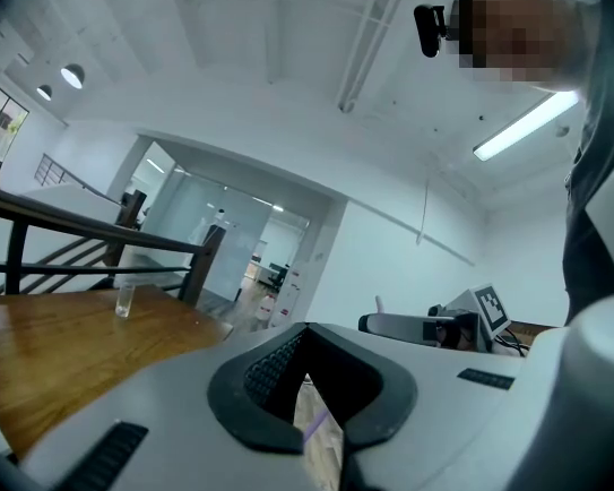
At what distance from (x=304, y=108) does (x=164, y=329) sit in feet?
8.84

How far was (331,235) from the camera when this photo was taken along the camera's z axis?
2173mm

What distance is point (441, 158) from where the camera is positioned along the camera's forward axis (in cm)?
199.6

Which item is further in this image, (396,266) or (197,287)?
(396,266)

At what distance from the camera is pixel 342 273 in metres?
1.85

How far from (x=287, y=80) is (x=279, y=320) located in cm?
383.3

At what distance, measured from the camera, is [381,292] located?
6.183 feet

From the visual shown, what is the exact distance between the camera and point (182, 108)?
1.77 m

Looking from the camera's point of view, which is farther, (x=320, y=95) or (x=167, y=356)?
(x=320, y=95)

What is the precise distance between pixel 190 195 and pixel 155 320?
410.6 cm

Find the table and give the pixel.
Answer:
(46, 343)

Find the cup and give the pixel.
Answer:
(123, 300)

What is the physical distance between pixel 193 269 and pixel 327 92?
289.1 cm

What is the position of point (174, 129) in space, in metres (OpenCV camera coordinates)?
(-1.853, -1.610, 1.738)

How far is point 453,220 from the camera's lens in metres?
2.07

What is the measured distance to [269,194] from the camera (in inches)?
140.58

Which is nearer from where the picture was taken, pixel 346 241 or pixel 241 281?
pixel 346 241

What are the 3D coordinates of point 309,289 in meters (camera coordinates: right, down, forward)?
(0.030, 0.569, 2.201)

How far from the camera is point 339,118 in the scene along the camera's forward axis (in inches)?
78.33
